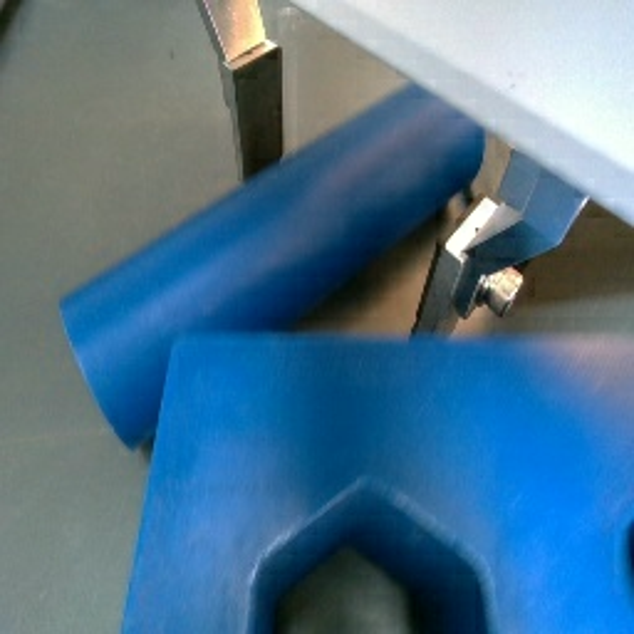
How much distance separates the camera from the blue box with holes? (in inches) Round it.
3
